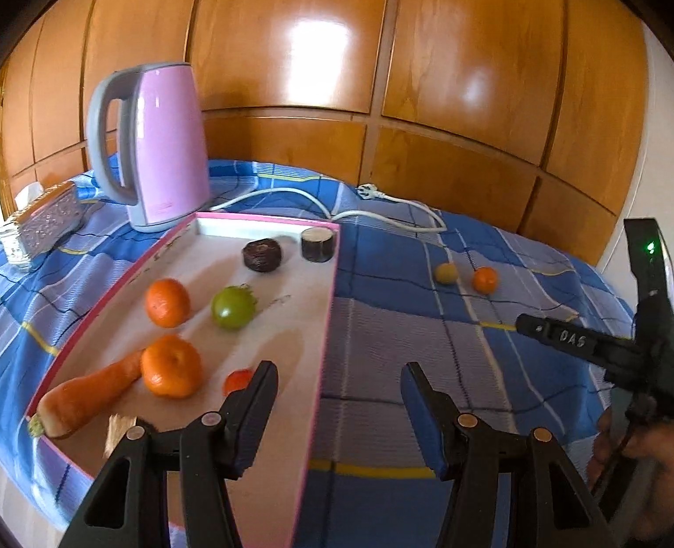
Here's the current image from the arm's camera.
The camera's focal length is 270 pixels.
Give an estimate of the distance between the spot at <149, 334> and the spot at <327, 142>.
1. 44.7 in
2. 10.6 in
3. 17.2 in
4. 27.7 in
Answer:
3
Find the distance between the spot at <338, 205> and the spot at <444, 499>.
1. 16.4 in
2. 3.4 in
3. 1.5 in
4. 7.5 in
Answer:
1
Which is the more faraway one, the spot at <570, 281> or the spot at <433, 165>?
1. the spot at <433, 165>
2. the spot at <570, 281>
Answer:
1
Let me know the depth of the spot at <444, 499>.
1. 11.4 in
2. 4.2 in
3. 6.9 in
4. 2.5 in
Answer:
2
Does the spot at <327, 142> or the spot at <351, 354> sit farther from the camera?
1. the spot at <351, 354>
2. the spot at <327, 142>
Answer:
2
